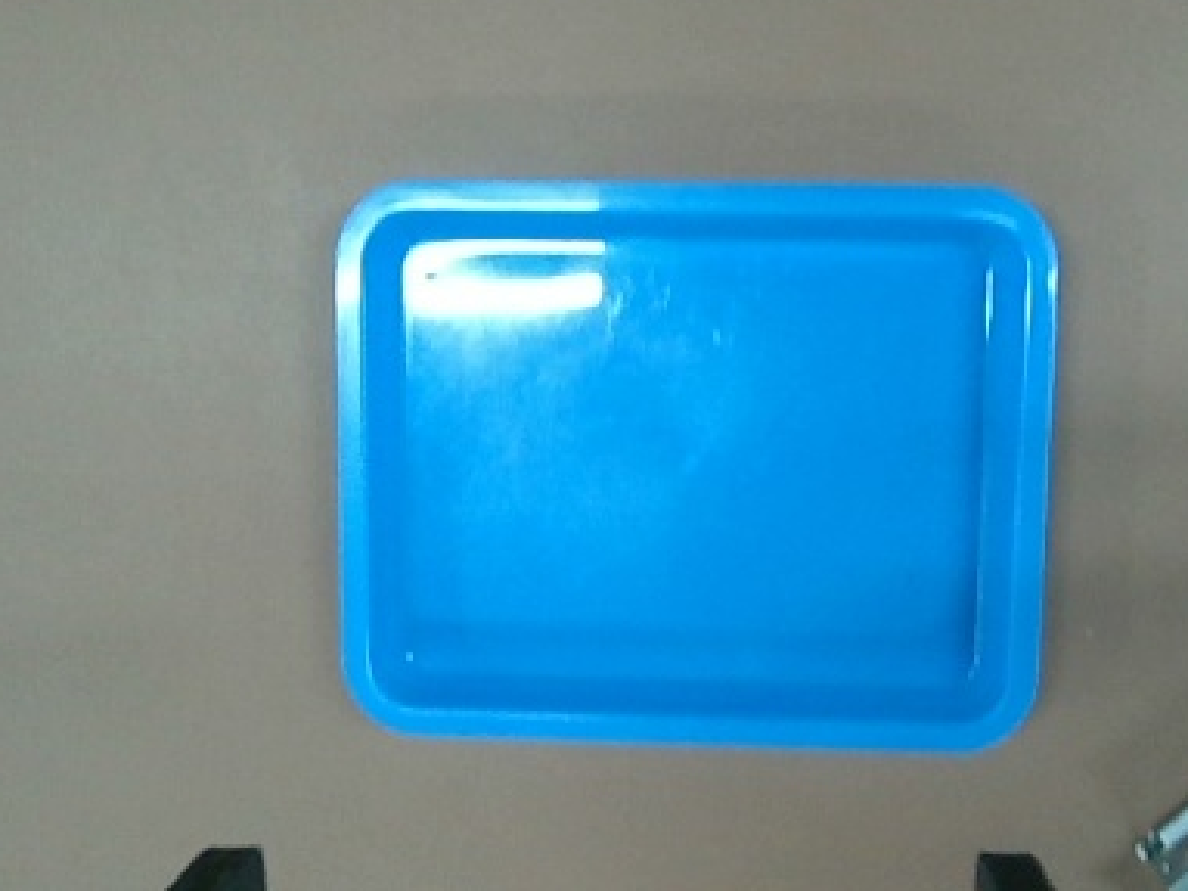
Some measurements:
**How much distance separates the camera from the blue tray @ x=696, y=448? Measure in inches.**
23.2

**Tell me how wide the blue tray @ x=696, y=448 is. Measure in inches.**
13.0

